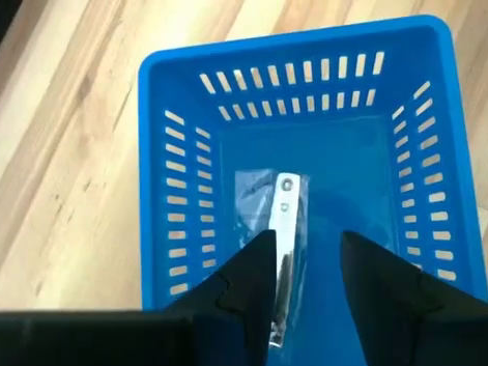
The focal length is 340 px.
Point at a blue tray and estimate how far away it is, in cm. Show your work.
Location: (297, 52)
Edges: (140, 227), (473, 183)
Size in the image = sqrt((473 - 140)^2 + (227 - 183)^2) = 336 px
True size ≈ 11.3 cm
Distance = focal length * true size / size in the image = 340 * 11.3 / 336 = 11.4 cm
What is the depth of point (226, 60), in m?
0.125
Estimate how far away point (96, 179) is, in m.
0.183
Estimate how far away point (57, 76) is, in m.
0.193
